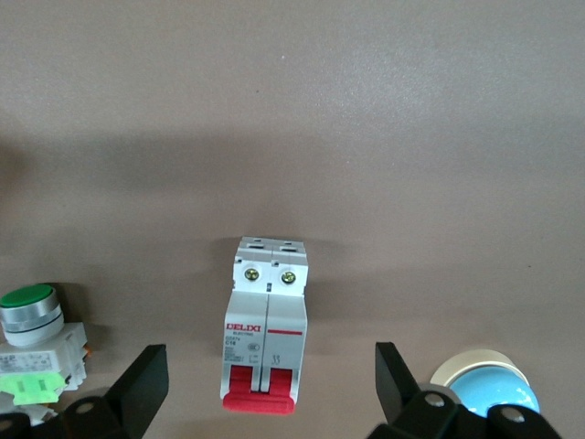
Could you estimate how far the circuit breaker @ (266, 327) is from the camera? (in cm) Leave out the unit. 15.6
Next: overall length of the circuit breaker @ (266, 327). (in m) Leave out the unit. 0.088
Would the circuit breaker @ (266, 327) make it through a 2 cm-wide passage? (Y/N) N.
